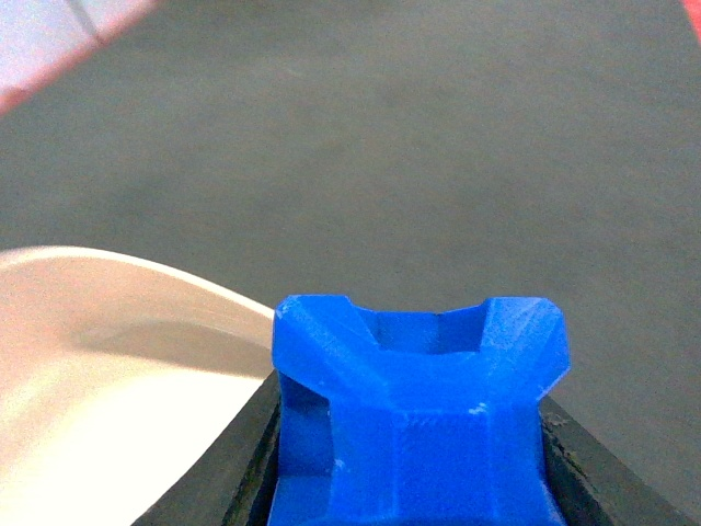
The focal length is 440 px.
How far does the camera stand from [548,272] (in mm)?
405

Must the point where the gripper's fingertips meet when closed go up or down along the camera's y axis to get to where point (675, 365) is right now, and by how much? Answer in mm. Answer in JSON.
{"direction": "down", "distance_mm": 48}

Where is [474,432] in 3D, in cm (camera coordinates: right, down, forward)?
(1.7, 2.4, 6.4)

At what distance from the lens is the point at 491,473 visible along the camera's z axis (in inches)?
2.63

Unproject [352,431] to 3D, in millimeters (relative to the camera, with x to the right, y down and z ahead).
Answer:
(-1, 24, 65)

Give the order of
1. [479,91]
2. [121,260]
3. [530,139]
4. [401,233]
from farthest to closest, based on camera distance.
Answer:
[479,91] > [530,139] > [401,233] > [121,260]

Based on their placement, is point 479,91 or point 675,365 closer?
point 675,365

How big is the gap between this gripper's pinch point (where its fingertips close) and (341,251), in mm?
369

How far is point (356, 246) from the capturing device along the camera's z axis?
0.467m

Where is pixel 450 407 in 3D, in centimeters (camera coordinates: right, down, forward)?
(1.4, 2.0, 6.3)

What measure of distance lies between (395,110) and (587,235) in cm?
33.3

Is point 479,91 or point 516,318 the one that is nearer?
point 516,318

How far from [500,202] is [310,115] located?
0.339m

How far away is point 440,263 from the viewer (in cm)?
43.0

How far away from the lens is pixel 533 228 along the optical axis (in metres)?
0.442

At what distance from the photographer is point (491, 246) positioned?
0.435 m

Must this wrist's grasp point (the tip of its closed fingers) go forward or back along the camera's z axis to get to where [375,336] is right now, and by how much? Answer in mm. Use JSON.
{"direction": "back", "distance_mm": 21}

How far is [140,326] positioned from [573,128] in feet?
1.780

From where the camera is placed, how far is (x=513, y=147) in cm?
53.4

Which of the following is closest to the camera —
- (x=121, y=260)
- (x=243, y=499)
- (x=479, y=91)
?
(x=243, y=499)

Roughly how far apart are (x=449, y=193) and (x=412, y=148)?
105 mm

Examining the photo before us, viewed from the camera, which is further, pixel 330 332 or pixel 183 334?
pixel 183 334

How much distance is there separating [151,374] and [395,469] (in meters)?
0.167

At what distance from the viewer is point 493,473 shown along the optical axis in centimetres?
6.7

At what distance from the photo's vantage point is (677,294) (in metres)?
0.365

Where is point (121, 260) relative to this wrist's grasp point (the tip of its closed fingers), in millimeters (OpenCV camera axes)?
(-99, -27, 65)
